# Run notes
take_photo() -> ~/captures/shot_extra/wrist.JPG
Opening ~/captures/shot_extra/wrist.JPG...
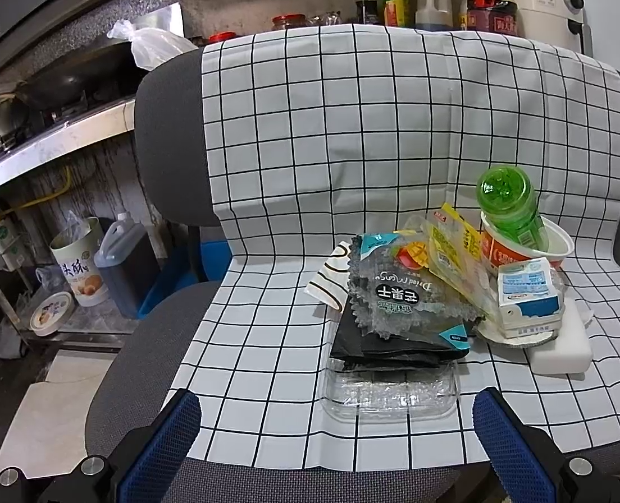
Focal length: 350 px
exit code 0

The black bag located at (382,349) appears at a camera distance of thirty centimetres.
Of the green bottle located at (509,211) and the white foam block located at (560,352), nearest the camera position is the white foam block.
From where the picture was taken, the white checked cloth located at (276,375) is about thirty-five centimetres away.
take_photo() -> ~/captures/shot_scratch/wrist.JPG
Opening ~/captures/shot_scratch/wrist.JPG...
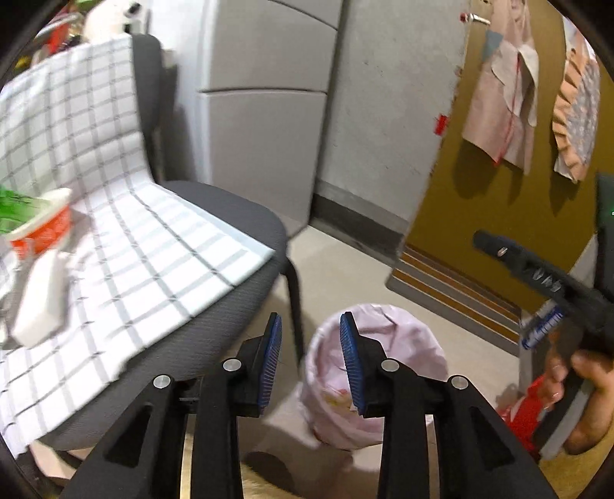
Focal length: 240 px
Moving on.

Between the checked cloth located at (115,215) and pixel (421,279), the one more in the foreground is the checked cloth located at (115,215).
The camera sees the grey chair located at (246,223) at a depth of twenty-six centimetres.
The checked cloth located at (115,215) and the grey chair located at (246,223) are twenty-four centimetres apart.
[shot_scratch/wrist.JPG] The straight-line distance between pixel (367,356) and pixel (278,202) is seventy-seven centimetres.
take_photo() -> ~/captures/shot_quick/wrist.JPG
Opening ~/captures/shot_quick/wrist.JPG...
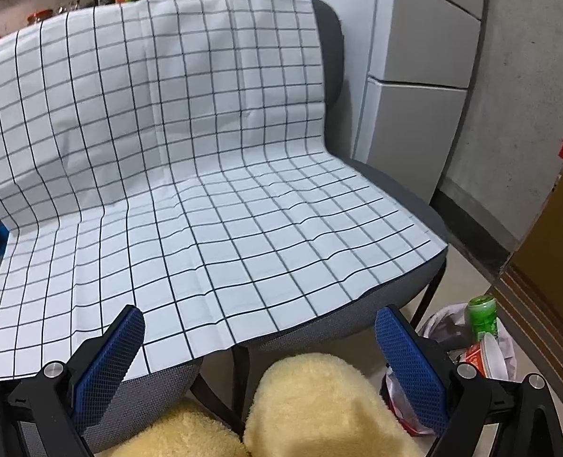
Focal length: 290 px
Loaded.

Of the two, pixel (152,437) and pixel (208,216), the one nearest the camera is pixel (152,437).
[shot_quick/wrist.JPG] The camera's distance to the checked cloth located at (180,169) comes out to fifty-one centimetres.
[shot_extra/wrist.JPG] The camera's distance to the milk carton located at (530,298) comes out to twenty-nine centimetres.
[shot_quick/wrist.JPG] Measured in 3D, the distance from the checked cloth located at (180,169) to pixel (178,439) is forty-four centimetres.
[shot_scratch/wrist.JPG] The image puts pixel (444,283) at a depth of ninety-one centimetres.
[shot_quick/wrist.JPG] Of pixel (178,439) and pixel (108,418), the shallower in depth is pixel (108,418).
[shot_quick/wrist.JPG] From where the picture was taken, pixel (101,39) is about thirty-one centimetres away.
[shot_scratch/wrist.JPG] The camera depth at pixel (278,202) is eighty centimetres.
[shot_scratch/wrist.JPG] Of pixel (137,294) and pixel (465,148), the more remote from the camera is pixel (465,148).
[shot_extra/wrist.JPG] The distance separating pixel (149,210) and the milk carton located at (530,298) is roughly one hundred seventeen centimetres.
